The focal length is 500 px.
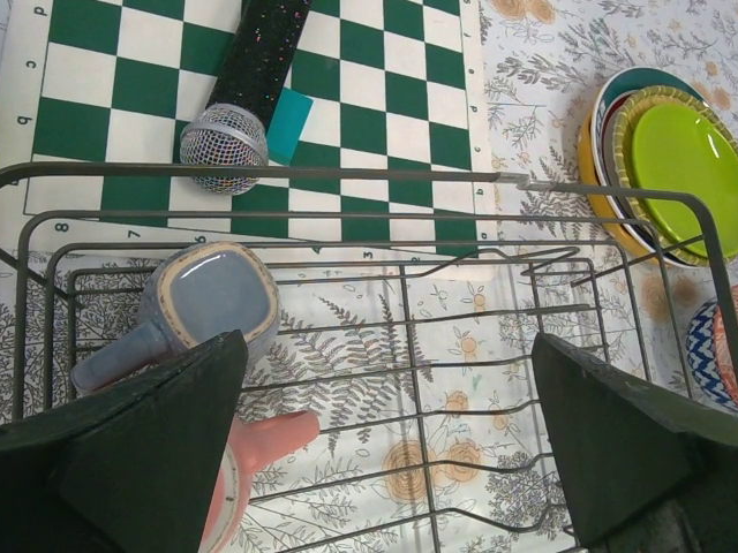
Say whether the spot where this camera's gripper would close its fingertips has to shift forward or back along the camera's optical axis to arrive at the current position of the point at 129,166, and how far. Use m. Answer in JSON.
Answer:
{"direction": "forward", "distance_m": 0.051}

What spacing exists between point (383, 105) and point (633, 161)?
8.61 inches

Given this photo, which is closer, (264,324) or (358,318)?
(264,324)

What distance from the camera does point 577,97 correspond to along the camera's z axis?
0.467 meters

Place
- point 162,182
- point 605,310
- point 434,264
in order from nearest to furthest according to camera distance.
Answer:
point 162,182, point 434,264, point 605,310

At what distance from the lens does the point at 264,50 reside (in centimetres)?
31.9

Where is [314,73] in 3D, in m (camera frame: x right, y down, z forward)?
(-0.040, -0.150, 0.368)

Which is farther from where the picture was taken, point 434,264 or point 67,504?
point 434,264

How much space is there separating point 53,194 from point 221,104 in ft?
0.356

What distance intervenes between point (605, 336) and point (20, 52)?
46.2 cm

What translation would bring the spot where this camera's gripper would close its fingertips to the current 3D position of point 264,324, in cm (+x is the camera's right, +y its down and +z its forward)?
(-4.7, -0.1, 5.3)

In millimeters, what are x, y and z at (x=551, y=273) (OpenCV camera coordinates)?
(149, -2, 396)

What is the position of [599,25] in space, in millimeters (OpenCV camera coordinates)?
(239, -261, 503)

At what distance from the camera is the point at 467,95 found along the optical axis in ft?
1.364

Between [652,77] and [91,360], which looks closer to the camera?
[91,360]

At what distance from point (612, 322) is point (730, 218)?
0.160 metres

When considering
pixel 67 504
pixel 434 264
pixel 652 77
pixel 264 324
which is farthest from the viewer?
pixel 652 77

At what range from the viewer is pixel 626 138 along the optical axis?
421 millimetres

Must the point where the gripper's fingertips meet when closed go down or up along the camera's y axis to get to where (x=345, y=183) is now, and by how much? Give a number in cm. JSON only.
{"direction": "up", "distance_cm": 8.7}

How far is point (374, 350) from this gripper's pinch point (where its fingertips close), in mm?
191

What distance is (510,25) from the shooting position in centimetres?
45.6

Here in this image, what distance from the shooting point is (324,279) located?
1.063ft

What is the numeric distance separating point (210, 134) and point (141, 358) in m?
0.137

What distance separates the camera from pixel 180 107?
32.7cm

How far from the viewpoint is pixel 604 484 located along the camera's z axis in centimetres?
9.6

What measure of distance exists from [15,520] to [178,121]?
30.3 centimetres

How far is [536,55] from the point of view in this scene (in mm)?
460
